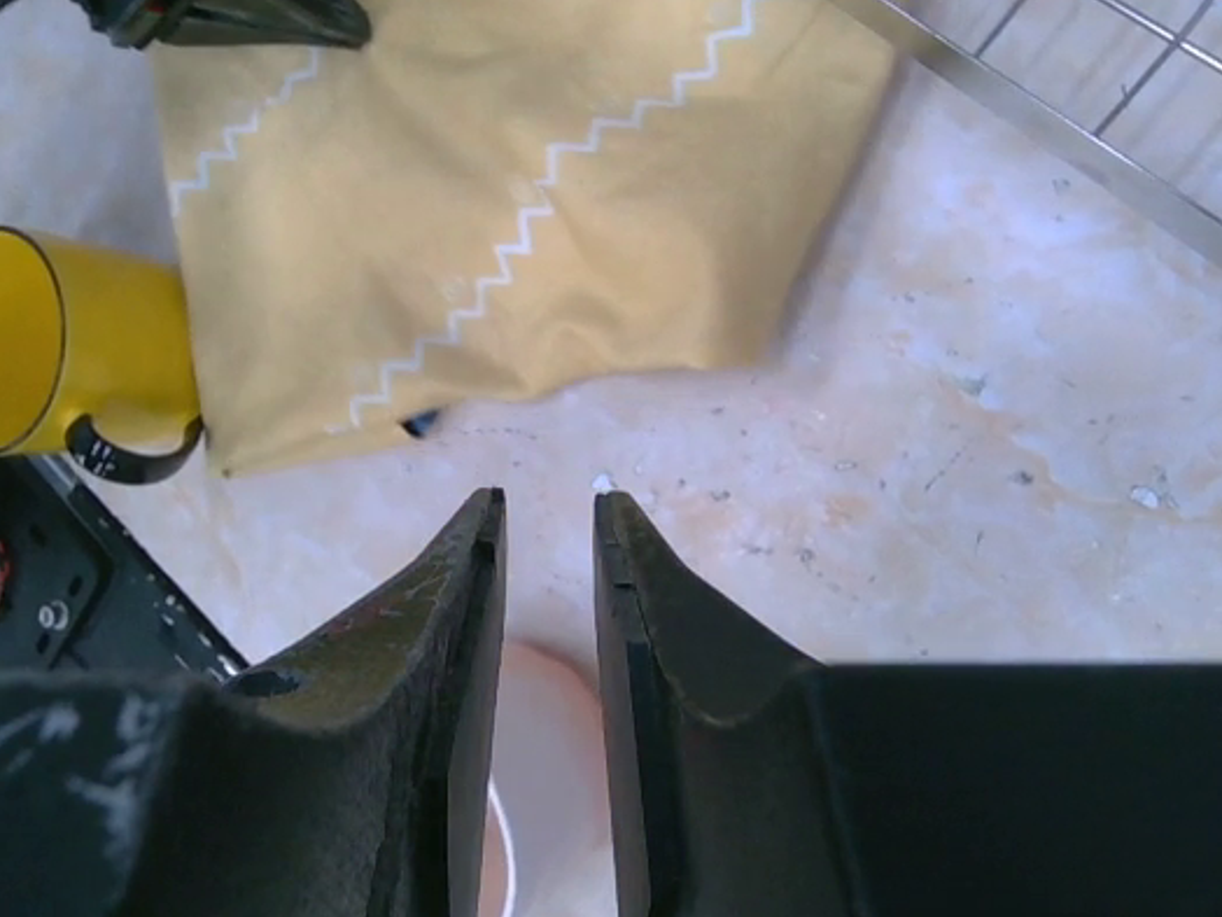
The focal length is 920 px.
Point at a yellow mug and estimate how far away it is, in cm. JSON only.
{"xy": [78, 374], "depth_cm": 33.1}
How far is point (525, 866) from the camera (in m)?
0.249
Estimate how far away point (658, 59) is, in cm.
30.9
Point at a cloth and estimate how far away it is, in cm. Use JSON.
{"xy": [570, 176], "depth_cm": 31.8}
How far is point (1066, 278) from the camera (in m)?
0.275
